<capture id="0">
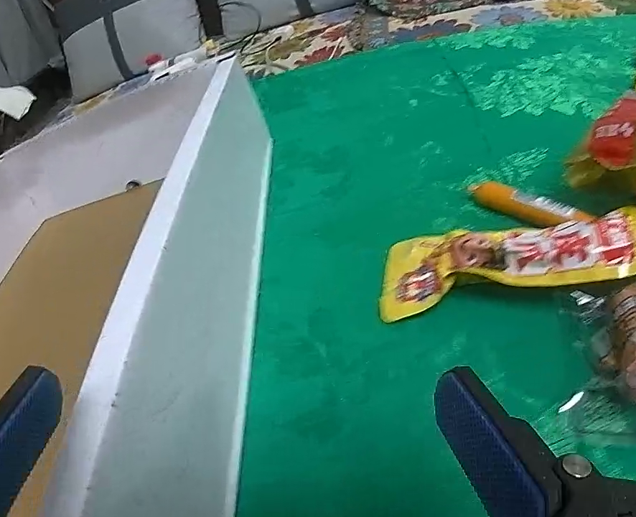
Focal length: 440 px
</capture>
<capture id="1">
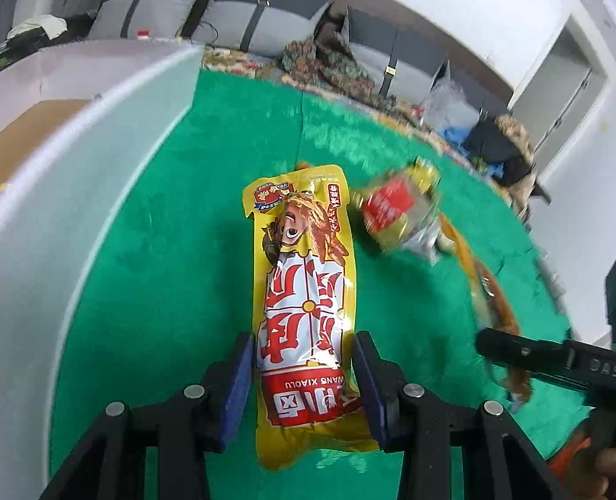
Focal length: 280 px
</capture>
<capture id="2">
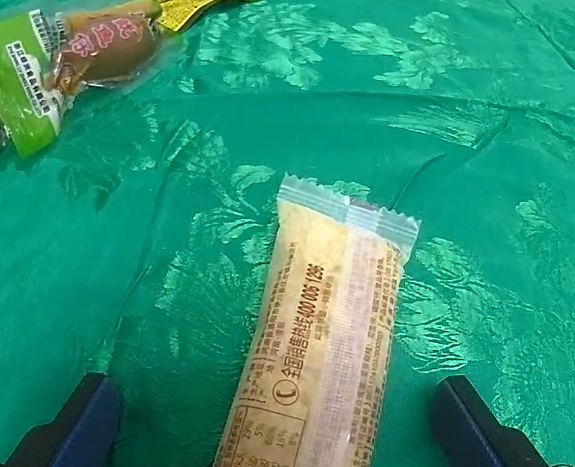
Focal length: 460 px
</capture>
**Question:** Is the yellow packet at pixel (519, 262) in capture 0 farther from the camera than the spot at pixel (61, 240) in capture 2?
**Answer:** yes

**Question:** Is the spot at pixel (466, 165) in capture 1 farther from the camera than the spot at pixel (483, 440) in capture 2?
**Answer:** yes

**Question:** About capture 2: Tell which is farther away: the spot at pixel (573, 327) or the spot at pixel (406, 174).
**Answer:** the spot at pixel (406, 174)

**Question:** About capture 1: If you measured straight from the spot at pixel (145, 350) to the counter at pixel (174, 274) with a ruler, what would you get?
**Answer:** approx. 6.1 centimeters

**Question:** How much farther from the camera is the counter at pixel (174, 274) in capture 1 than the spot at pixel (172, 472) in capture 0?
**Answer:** 4.5 centimeters

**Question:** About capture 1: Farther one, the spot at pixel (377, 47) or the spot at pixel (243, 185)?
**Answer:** the spot at pixel (377, 47)

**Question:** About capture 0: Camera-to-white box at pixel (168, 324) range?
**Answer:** approx. 15.8 centimeters

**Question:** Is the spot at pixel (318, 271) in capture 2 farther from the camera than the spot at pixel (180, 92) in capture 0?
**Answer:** no

